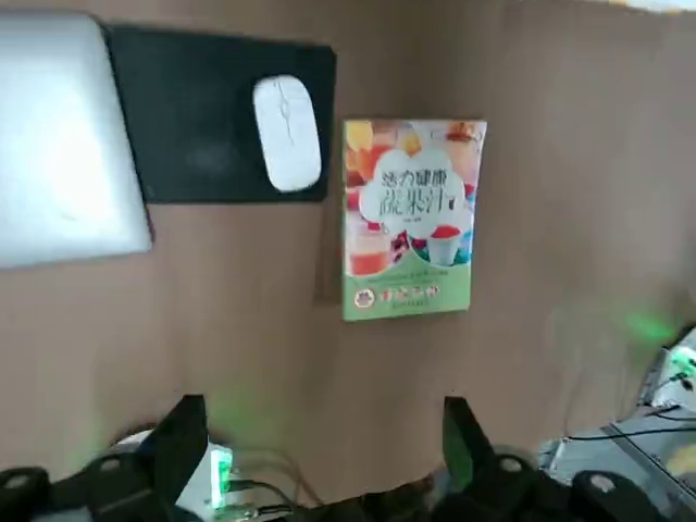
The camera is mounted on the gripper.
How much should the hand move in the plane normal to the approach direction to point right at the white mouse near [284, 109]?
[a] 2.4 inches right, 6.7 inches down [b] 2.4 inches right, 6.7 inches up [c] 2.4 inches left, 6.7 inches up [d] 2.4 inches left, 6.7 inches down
[c] 2.4 inches left, 6.7 inches up
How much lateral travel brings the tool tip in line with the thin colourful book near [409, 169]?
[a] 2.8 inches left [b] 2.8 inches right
[b] 2.8 inches right
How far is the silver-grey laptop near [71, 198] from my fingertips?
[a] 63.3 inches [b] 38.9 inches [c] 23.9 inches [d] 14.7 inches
[d] 14.7 inches
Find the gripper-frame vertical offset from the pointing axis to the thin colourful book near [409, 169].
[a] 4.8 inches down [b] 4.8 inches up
[b] 4.8 inches up
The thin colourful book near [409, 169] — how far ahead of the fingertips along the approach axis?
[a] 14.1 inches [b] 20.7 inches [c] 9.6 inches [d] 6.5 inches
[a] 14.1 inches
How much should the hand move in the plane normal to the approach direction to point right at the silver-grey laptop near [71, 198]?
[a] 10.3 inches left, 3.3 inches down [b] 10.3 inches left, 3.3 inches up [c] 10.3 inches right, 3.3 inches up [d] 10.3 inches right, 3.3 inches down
[b] 10.3 inches left, 3.3 inches up
